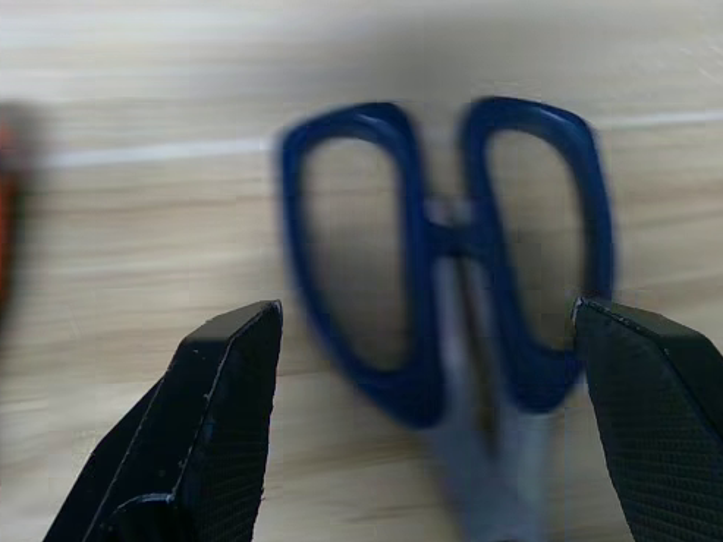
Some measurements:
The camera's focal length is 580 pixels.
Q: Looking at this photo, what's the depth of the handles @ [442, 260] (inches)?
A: About 5.7 inches from the camera.
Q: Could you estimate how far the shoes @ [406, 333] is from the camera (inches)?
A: I don't see the shoes anywhere in the frame.
